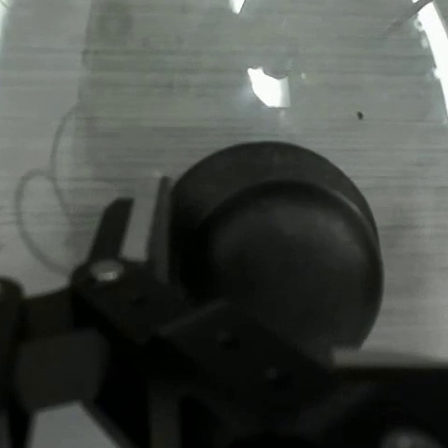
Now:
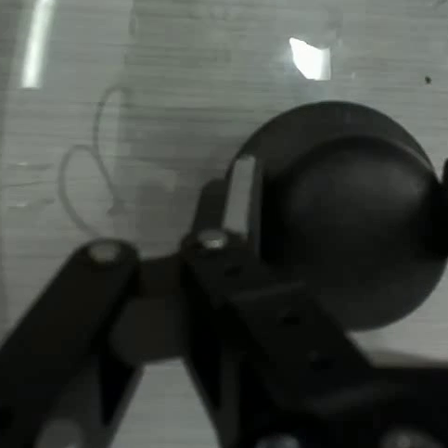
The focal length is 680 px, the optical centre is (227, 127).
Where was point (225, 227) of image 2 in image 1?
on the gripper
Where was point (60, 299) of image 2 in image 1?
on the gripper
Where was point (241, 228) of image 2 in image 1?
on the gripper
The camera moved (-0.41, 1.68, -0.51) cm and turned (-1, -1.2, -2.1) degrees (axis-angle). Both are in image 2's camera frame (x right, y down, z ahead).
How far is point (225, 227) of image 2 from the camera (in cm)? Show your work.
Same point in image 1: it moves with the camera, so can't triangulate
Depth ~ 13.1 cm
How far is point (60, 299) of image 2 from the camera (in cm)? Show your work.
Same point in image 1: it moves with the camera, so can't triangulate
Depth ~ 10.7 cm
